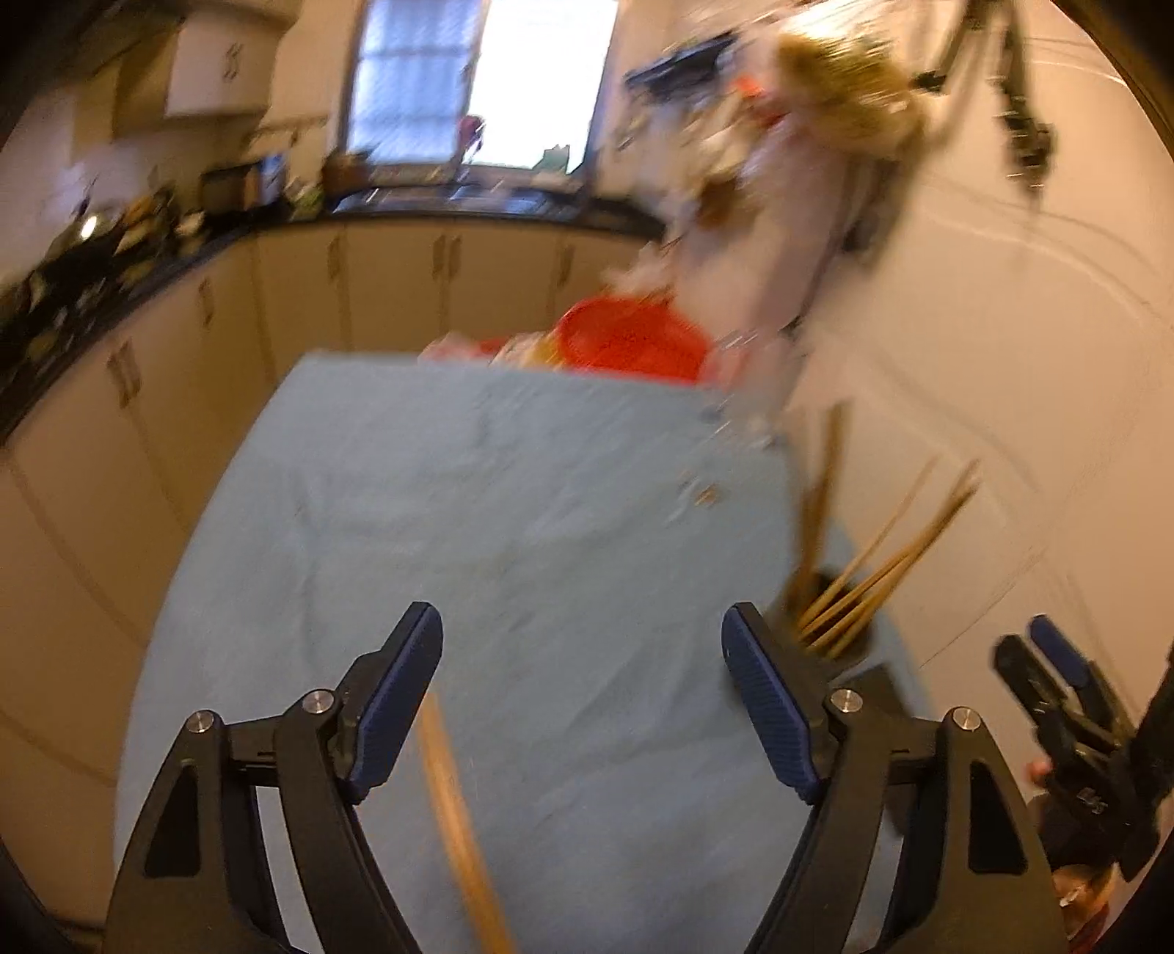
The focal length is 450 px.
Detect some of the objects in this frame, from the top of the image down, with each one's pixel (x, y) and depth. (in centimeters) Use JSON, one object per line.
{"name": "beige kitchen cabinet", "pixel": [583, 257], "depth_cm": 135.2}
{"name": "beige kitchen cabinet", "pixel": [395, 273], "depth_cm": 128.4}
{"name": "clear plastic bag", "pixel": [650, 275], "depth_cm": 119.9}
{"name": "beige kitchen cabinet", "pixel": [299, 277], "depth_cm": 120.5}
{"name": "beige kitchen cabinet", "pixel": [501, 277], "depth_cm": 136.5}
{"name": "red plastic basket", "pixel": [646, 337], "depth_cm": 103.6}
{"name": "beige kitchen cabinet", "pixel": [238, 381], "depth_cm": 117.5}
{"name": "wooden chopstick", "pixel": [466, 861], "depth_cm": 19.2}

